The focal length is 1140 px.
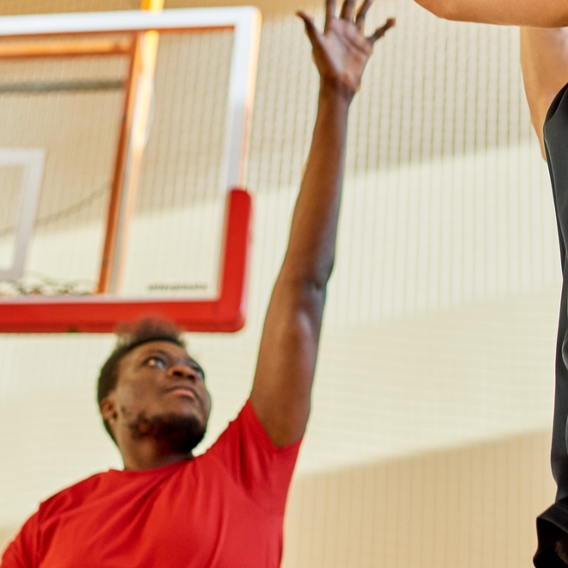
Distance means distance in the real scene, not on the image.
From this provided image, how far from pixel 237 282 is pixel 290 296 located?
3.43 feet

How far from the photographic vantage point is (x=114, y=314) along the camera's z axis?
3.52 m

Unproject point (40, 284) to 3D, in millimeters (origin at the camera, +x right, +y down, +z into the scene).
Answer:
(-1091, 2, 5179)

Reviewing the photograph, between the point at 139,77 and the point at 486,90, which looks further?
the point at 486,90

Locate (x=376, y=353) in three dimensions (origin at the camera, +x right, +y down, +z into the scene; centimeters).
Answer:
(45, 33, 549)

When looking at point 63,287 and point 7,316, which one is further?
point 63,287

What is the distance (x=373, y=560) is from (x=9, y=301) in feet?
7.40

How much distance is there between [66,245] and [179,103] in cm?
92

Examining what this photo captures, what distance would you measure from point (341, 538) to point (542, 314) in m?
1.42

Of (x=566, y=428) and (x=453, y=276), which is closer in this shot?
(x=566, y=428)

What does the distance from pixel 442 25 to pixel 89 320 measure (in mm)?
3165

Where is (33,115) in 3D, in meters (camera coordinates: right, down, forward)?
(-1.16, -0.78, 5.32)

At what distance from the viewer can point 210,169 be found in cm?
573

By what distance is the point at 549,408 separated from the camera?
533 centimetres

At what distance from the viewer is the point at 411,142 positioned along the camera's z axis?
5.81 m

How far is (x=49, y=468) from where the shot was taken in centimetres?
551

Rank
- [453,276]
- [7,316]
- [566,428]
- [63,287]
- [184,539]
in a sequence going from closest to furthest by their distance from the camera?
[566,428] → [184,539] → [7,316] → [63,287] → [453,276]

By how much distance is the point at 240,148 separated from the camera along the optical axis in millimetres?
3795

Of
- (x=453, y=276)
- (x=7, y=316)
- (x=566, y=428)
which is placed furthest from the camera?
(x=453, y=276)

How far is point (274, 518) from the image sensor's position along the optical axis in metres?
2.45

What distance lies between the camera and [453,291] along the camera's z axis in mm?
5510

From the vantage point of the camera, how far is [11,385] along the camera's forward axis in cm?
577

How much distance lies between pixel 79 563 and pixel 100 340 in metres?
3.53
